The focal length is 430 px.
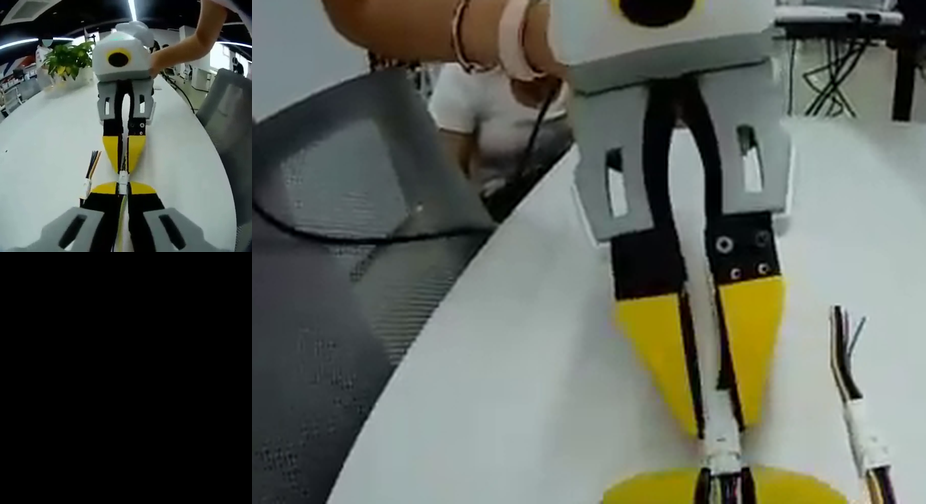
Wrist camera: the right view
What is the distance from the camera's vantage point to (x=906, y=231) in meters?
0.24

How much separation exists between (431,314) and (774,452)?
23.5cm

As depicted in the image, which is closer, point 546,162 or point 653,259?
point 653,259

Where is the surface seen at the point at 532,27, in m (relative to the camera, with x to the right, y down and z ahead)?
(-0.040, -0.127, 0.220)

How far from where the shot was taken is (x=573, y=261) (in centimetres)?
29.5

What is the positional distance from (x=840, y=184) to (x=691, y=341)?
0.27 meters

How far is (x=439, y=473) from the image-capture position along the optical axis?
6.72 inches

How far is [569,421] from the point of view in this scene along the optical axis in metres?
0.18

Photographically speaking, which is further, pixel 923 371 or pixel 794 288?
pixel 794 288

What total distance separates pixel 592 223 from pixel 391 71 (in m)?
0.28

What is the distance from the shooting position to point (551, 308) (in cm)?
25.5

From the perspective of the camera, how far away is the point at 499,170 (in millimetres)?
863

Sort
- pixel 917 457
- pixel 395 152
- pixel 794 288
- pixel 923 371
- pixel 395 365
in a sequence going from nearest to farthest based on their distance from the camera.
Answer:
pixel 917 457 < pixel 923 371 < pixel 794 288 < pixel 395 365 < pixel 395 152

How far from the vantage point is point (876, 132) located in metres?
0.43

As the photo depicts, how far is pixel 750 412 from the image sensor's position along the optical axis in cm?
12.5

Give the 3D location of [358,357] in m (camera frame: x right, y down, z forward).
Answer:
(-0.162, 0.065, 0.253)

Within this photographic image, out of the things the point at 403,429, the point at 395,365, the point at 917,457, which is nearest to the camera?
the point at 917,457

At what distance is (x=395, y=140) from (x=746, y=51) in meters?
0.28

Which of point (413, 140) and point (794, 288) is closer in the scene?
point (794, 288)

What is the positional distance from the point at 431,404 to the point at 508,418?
0.164 feet

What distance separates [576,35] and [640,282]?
0.291 feet

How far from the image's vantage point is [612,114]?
6.38 inches

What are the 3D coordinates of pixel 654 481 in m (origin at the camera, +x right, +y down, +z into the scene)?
(0.014, 0.057, 0.095)
